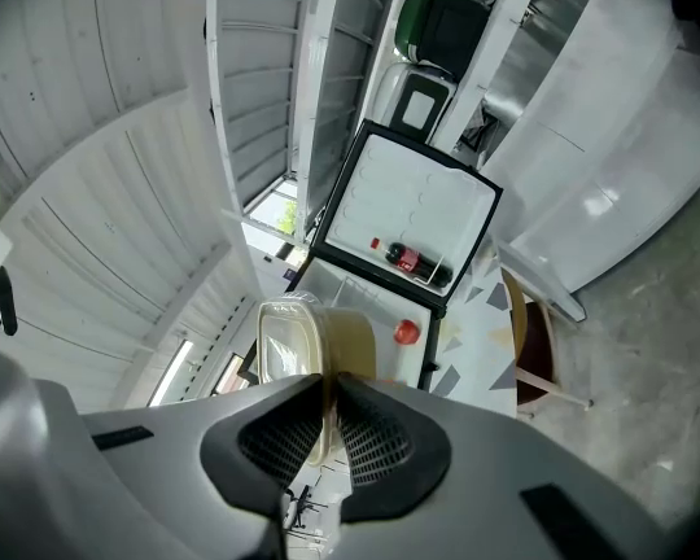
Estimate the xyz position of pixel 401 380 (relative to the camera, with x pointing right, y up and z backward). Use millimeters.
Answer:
(153, -293, -534)

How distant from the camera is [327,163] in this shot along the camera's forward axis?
2.934 ft

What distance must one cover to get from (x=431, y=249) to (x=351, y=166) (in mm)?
315

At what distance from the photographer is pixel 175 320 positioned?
1770mm

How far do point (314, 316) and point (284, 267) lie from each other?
15.236 feet

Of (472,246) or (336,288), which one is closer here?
(472,246)

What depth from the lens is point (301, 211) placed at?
2.817 ft

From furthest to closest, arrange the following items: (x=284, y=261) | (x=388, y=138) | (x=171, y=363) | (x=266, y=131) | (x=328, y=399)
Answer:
(x=284, y=261) > (x=171, y=363) > (x=266, y=131) > (x=388, y=138) > (x=328, y=399)

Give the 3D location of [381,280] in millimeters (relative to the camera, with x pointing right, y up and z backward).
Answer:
(95, -2, -581)

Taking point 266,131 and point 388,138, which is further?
point 266,131

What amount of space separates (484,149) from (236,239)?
3137mm

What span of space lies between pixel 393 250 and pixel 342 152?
0.92 m

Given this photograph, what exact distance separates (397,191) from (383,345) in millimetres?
528

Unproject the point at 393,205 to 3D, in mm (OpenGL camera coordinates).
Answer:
(120, 202, -511)

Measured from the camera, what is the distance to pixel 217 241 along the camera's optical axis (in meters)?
2.29

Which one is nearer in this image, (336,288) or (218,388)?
(336,288)

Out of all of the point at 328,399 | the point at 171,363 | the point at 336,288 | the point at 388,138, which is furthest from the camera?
the point at 171,363

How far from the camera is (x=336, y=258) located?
1.869 ft

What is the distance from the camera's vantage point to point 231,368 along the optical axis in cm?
339.2

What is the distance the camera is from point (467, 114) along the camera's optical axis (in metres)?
0.39

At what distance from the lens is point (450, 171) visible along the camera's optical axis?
456 millimetres

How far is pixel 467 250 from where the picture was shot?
1.611 ft

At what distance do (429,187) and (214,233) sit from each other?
2.64 metres
